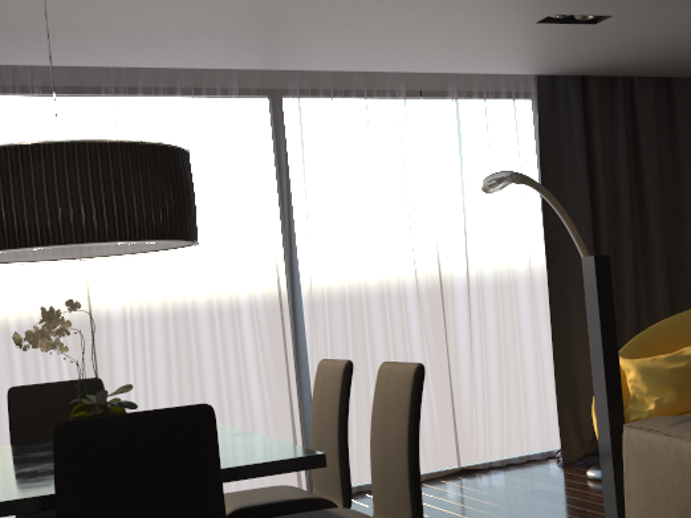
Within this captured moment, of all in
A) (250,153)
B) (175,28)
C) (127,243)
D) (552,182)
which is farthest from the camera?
(552,182)

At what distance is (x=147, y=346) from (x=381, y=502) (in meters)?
3.10

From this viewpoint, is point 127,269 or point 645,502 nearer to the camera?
point 645,502

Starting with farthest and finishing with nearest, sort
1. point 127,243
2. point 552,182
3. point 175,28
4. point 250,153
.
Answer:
1. point 552,182
2. point 250,153
3. point 175,28
4. point 127,243

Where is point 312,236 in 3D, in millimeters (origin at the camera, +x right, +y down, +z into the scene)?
(-192, -134, 7187)

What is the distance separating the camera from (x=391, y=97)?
7.42 meters

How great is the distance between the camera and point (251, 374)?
6.95 m

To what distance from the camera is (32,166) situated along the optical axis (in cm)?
350

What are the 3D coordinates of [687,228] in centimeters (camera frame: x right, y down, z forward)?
(237, -22, 790)

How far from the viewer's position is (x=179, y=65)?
6.35 m

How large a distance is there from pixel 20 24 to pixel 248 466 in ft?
9.33

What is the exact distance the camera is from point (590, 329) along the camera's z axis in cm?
442

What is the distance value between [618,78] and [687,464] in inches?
184

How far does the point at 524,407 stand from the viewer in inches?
304

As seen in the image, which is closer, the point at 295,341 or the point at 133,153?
the point at 133,153

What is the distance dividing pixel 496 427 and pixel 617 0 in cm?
313

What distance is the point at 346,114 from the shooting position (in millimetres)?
7356

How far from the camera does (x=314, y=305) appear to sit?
7172 millimetres

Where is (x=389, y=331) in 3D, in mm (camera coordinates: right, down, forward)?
(276, 456, 7301)

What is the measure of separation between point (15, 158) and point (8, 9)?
177 cm

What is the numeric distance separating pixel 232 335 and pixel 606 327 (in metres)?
3.03

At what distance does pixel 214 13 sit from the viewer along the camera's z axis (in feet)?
17.5

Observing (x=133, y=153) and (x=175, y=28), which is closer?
(x=133, y=153)
